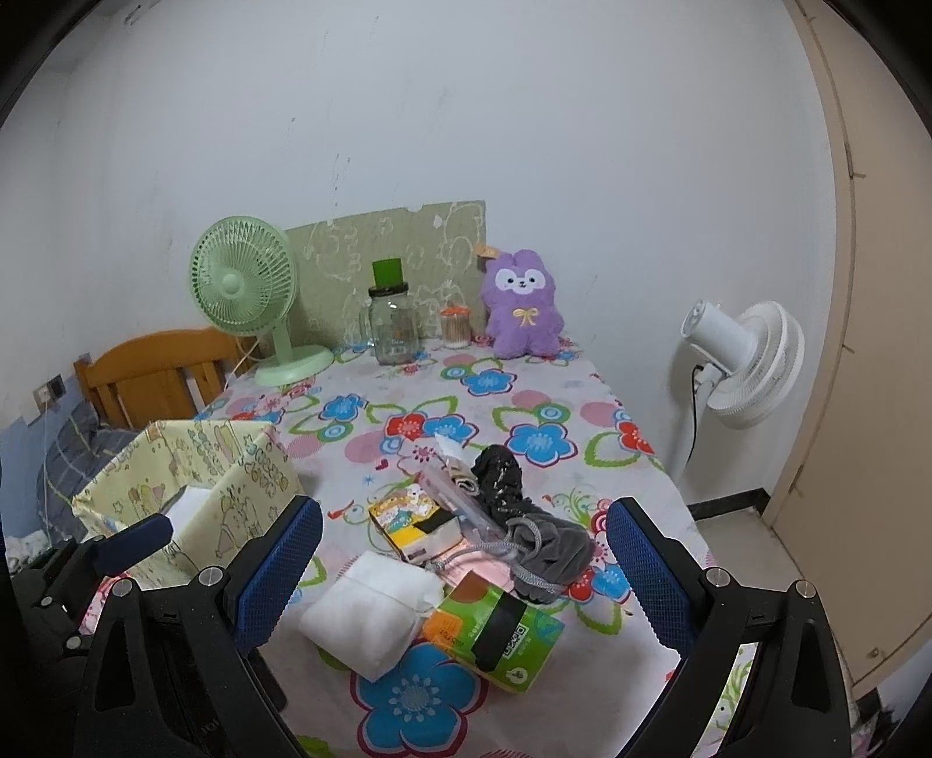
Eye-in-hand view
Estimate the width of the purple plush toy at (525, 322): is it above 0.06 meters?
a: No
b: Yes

b

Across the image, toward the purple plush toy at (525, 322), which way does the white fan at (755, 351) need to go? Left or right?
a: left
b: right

a

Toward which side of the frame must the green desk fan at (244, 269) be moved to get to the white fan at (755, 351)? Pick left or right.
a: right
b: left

a

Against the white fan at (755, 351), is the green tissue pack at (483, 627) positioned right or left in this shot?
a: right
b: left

b

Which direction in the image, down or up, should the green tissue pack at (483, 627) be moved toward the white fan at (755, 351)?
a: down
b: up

b

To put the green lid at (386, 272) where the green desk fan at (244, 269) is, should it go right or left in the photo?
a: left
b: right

a

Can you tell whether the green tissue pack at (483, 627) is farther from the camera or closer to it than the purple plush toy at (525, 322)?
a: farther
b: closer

b

